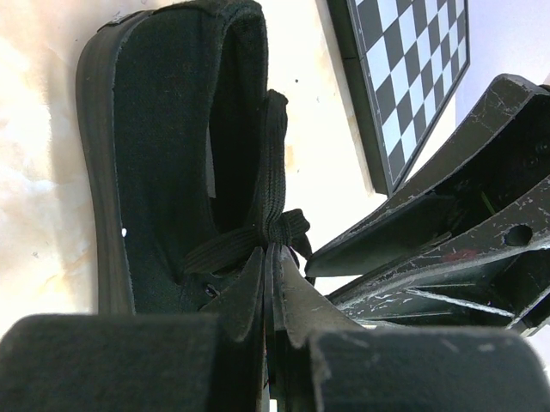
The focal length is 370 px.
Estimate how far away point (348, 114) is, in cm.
33.8
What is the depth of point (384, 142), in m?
0.359
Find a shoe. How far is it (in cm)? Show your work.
Position in the image: (175, 100)
Edge pixels: (87, 167), (283, 146)
Size in the image = √((283 − 87)² + (167 − 146)²) = 197 px
Real size ≈ 8.5 cm
Distance from the camera = focal length × real size ÷ size in the image = 370 × 8.5 ÷ 197 = 16.0 cm
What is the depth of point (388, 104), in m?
0.352
